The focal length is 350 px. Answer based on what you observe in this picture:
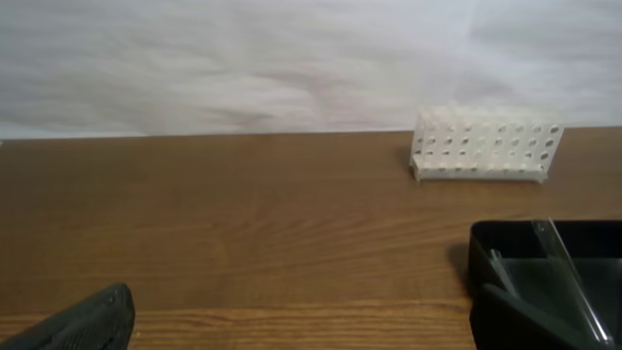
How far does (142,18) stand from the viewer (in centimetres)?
53.1

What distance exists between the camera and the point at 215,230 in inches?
15.59

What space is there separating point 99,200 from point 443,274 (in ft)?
1.41

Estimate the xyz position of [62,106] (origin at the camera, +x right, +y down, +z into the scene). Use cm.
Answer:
(-43.7, -12.1, 59.3)

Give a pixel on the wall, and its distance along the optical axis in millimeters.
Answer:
(233, 59), 569 millimeters

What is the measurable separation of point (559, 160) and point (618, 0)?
26.4 cm

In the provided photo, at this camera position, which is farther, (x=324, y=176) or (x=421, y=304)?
(x=324, y=176)

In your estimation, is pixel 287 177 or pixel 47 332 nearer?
pixel 47 332

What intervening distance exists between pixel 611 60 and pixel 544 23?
15.1cm

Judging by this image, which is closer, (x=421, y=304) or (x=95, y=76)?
(x=421, y=304)

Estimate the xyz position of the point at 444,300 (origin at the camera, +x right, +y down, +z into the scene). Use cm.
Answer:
(12.0, 11.2, 31.2)

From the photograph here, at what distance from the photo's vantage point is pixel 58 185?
1.573ft

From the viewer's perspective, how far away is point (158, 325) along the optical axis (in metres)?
0.29

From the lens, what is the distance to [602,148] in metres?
0.59

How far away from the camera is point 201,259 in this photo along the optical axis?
356 mm

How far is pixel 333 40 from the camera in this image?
561mm

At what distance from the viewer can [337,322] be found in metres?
0.29

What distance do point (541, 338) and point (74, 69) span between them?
2.273 ft
